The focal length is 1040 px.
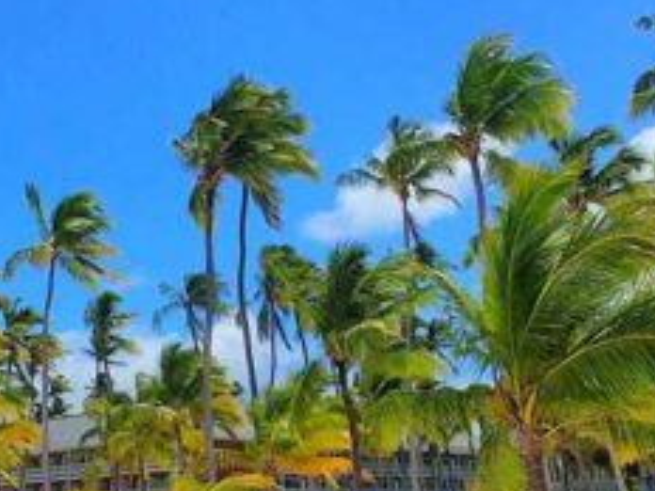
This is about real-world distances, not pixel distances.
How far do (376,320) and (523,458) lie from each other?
11.0 m

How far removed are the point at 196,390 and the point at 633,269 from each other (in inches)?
936

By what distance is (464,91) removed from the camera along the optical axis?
26041 mm

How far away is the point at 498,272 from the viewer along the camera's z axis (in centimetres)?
1321

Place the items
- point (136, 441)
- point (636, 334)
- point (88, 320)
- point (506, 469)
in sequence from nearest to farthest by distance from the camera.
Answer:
point (636, 334) → point (506, 469) → point (136, 441) → point (88, 320)

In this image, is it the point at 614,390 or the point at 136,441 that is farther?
the point at 136,441

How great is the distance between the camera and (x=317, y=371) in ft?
88.6

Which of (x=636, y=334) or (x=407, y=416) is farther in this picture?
(x=407, y=416)

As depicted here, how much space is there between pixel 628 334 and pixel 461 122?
14.2m

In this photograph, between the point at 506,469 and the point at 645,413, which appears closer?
the point at 645,413

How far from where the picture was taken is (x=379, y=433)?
18.9m

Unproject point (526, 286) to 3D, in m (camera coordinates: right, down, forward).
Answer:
(2.42, 0.53, 13.00)

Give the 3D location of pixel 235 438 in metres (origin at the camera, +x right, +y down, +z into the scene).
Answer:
(-3.76, 7.93, 41.86)

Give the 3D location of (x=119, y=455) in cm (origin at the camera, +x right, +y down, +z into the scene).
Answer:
(-826, 839, 4047)

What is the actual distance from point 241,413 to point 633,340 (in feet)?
99.3

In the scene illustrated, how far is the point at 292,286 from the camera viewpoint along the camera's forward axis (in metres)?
31.1

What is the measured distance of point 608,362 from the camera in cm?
1266

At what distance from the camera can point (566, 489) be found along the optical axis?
47.1 m

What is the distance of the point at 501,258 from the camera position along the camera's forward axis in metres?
13.2

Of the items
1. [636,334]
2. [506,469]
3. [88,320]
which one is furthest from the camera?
[88,320]

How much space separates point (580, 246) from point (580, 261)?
213 millimetres

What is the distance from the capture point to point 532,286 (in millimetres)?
12993

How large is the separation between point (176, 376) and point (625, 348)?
78.6 feet
